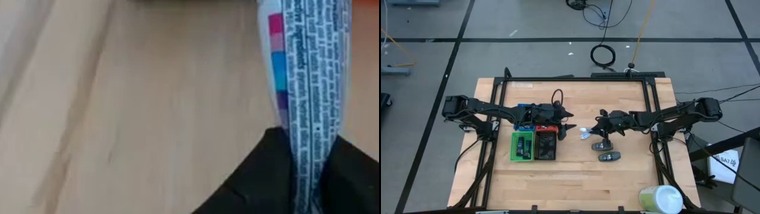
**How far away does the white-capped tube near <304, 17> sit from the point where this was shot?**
9.0 centimetres

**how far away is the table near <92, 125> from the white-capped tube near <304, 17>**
19.3 centimetres

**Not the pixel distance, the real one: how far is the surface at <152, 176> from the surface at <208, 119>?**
4.3 centimetres

